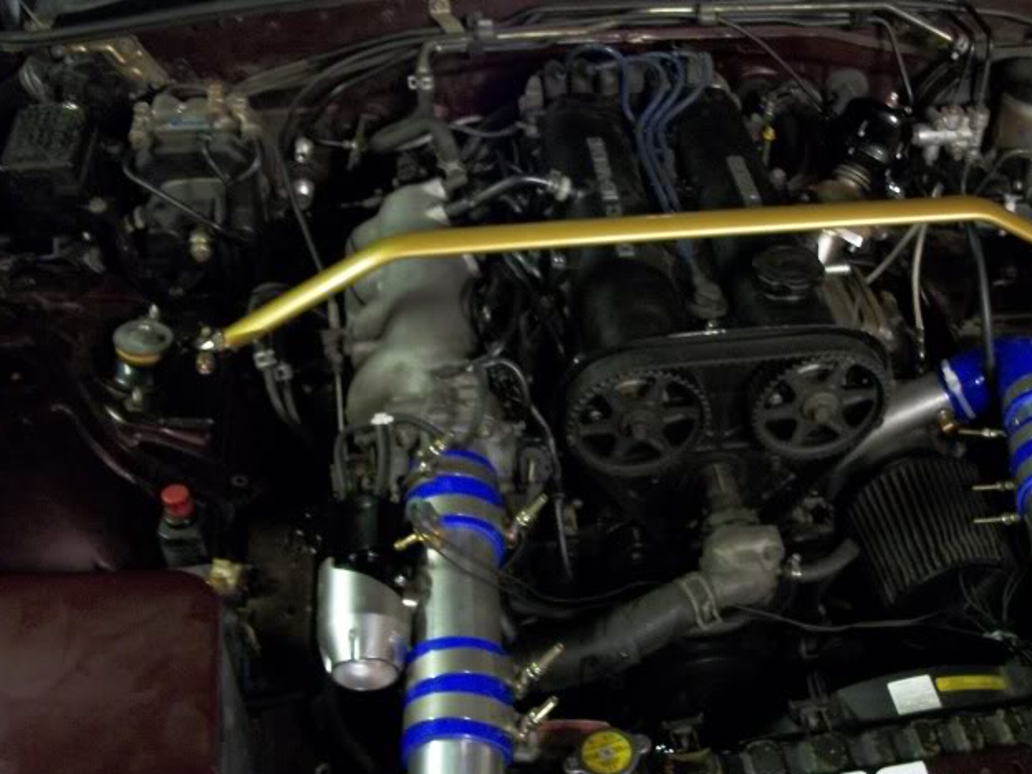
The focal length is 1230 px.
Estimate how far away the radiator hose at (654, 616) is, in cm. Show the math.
Edges: (544, 669), (784, 555)
True size ≈ 21.0 cm
Size in the image = √((784 - 544)² + (669 - 555)²) = 266 px
Distance = focal length × true size / size in the image = 1230 × 21.0 / 266 = 97.1 cm
